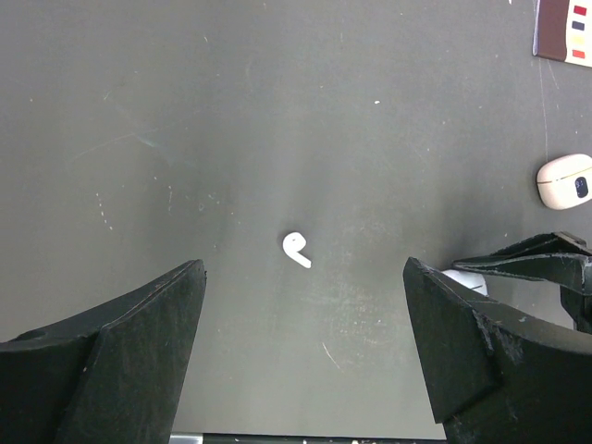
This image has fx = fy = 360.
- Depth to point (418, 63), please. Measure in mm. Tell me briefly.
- Looks like 307 millimetres.
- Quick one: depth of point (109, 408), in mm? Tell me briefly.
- Maybe 79 millimetres.
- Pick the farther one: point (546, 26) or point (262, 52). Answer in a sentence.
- That would be point (546, 26).
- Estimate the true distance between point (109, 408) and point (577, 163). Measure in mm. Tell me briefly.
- 382 millimetres or so.
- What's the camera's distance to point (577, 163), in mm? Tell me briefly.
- Depth: 314 millimetres.
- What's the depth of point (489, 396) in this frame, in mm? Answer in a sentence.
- The camera is 79 millimetres from point (489, 396).
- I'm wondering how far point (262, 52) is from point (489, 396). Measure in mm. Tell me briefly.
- 276 millimetres or so.
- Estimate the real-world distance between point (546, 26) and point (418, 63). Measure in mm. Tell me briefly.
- Looks like 133 millimetres.
